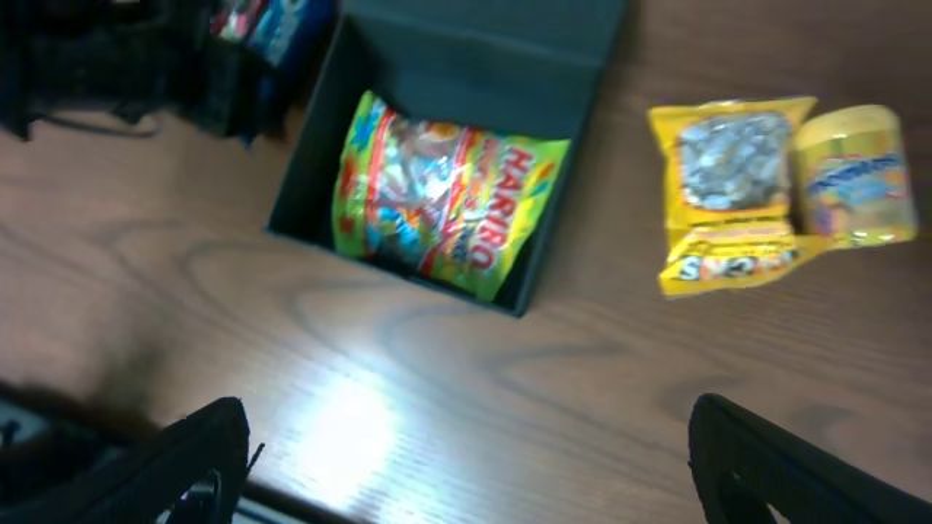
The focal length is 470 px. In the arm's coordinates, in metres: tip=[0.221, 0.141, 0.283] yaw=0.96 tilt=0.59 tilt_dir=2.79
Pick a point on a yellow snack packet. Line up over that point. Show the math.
Yellow snack packet: pixel (723, 139)
Where the gripper would land: (523, 352)
Offset right in the image: about 0.148 m
Offset up in the image: about 0.158 m
Image right, in the arm's axes = (cos(yaw), sin(yaw)) = (cos(0.96), sin(0.96)) = (0.574, 0.819)
Image up, in the arm's axes = (-sin(yaw), cos(yaw)) = (-0.819, 0.574)
Move = offset right * image right + offset up * image up = 0.148 * (0.574, 0.819) + 0.158 * (-0.819, 0.574) = (-0.044, 0.212) m
Goal = tip + move = (0.221, 0.141) + (-0.044, 0.212) = (0.177, 0.353) m
Length of the move = sqrt((-0.044)^2 + 0.212^2) = 0.217 m
Lined up before moving (within 0.02 m)? 0.217 >= 0.02, so no
